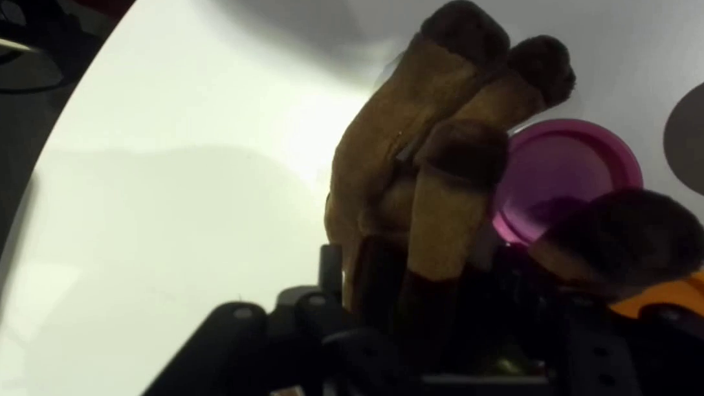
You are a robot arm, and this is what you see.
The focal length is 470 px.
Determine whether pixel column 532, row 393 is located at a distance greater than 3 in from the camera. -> yep
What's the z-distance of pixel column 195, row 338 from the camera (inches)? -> Roughly 4.1 in from the viewpoint.
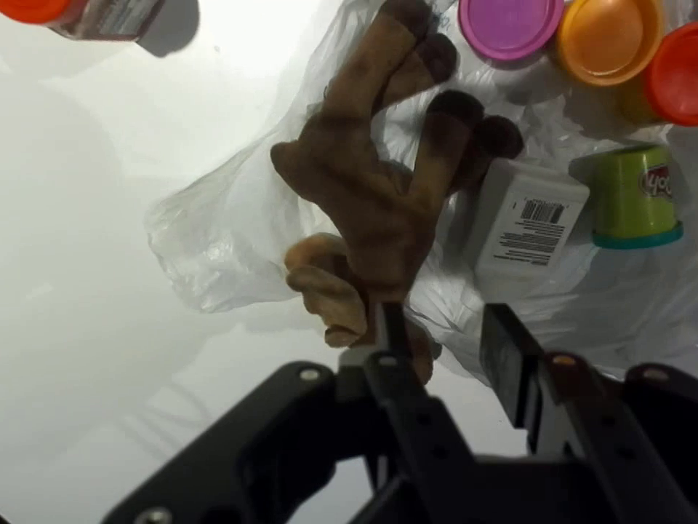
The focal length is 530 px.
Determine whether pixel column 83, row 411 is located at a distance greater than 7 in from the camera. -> yep
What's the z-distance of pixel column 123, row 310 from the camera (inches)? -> Roughly 15.9 in from the viewpoint.
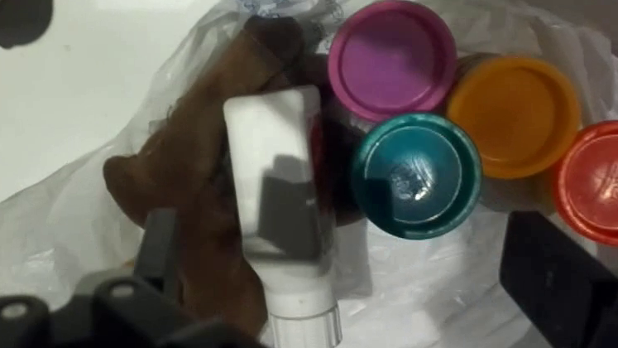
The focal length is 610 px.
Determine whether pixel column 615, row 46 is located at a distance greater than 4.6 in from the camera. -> yep
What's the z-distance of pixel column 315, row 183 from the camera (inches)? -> Roughly 9.7 in from the viewpoint.
